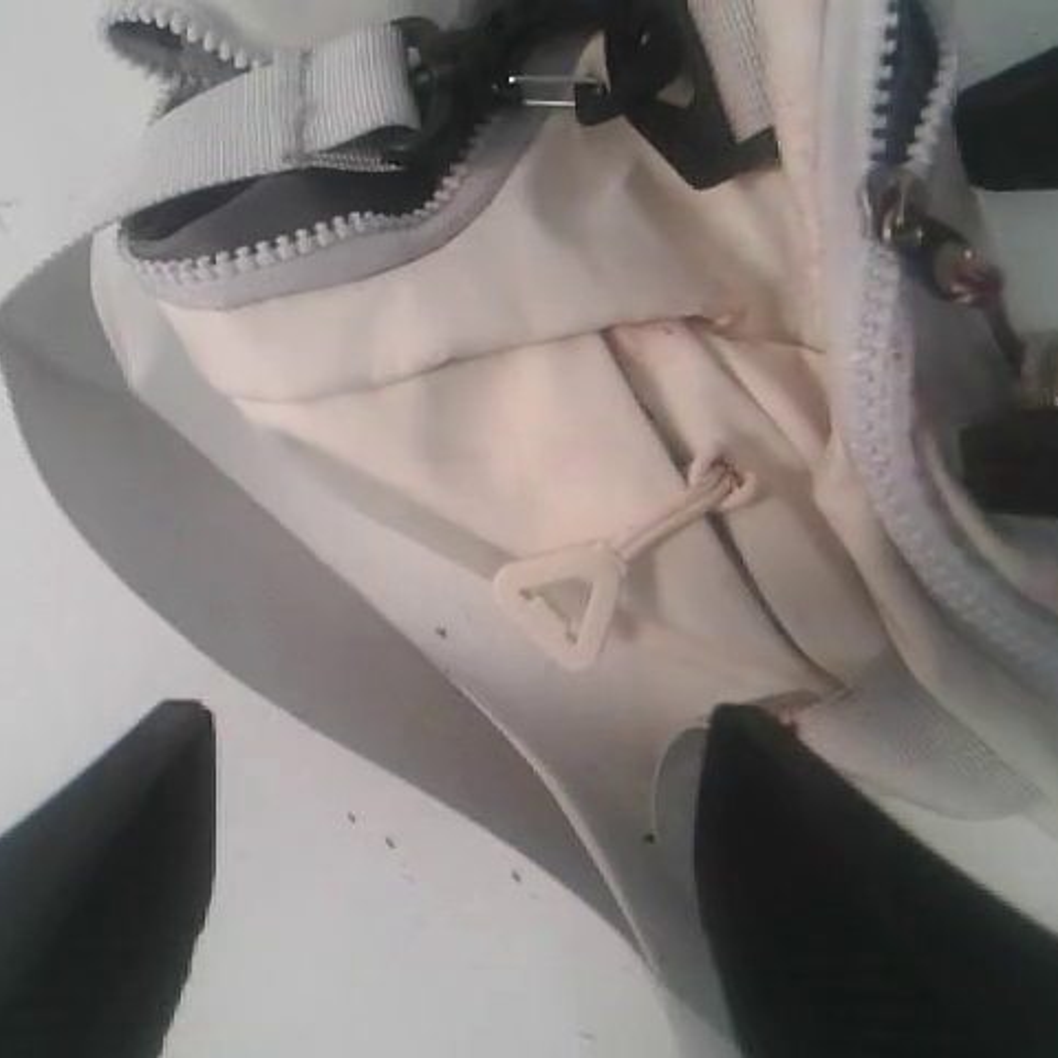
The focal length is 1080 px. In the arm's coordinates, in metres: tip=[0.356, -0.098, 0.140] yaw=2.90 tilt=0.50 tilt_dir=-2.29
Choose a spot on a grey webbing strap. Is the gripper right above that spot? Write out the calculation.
Grey webbing strap: pixel (236, 574)
Where the gripper would land: (312, 664)
Error right in the image ~ -0.017 m
Error up in the image ~ 0.020 m
Image right, in the arm's axes = (cos(yaw), sin(yaw)) = (cos(2.90), sin(2.90)) = (-0.971, 0.239)
Image up, in the arm's axes = (-sin(yaw), cos(yaw)) = (-0.239, -0.971)
Move = error right * image right + error up * image up = -0.017 * (-0.971, 0.239) + 0.020 * (-0.239, -0.971) = (0.012, -0.023) m
Goal = tip + move = (0.356, -0.098) + (0.012, -0.023) = (0.368, -0.121) m
Length of the move = sqrt(0.012**2 + (-0.023)**2) = 0.026 m
Lined up (within 0.02 m)? 0.026 >= 0.02, so no
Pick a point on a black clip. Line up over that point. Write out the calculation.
Black clip: pixel (633, 89)
Where the gripper would land: (312, 664)
Error right in the image ~ 0.046 m
Error up in the image ~ 0.107 m
Image right, in the arm's axes = (cos(yaw), sin(yaw)) = (cos(2.90), sin(2.90)) = (-0.971, 0.239)
Image up, in the arm's axes = (-sin(yaw), cos(yaw)) = (-0.239, -0.971)
Move = error right * image right + error up * image up = 0.046 * (-0.971, 0.239) + 0.107 * (-0.239, -0.971) = (-0.070, -0.093) m
Goal = tip + move = (0.356, -0.098) + (-0.070, -0.093) = (0.286, -0.191) m
Length of the move = sqrt((-0.070)**2 + (-0.093)**2) = 0.116 m
Lined up to begin with (within 0.02 m)? 0.116 >= 0.02, so no
